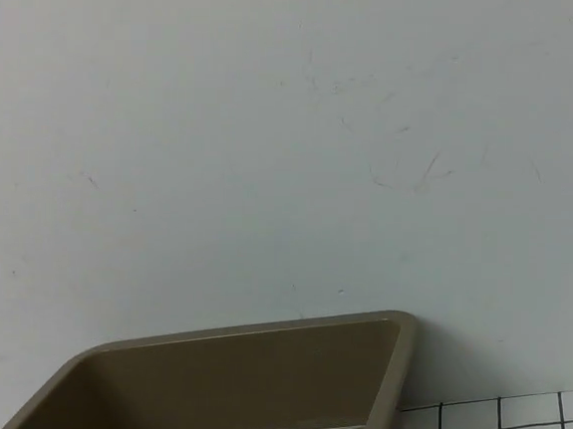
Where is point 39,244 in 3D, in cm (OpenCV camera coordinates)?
(-19.5, 2.5, 76.4)

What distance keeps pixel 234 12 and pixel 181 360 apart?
288 mm

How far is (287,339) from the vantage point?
72.0 centimetres

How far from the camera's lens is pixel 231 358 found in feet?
2.431

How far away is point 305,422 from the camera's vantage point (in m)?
0.747

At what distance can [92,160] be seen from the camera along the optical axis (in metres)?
0.716

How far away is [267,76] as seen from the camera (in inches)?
25.39

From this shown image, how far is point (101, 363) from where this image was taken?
2.541 ft

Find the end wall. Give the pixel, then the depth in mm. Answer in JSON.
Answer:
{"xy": [378, 424], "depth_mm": 567}

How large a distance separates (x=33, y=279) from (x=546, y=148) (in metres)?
0.432

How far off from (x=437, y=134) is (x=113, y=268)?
0.292 meters

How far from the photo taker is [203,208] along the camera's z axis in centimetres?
70.8

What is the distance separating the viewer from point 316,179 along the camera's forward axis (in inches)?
26.36

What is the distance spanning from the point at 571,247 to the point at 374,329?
0.541 ft

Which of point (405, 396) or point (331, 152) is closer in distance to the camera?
point (331, 152)

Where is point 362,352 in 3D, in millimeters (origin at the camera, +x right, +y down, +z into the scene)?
(59, 109, 707)

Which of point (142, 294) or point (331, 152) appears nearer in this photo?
point (331, 152)
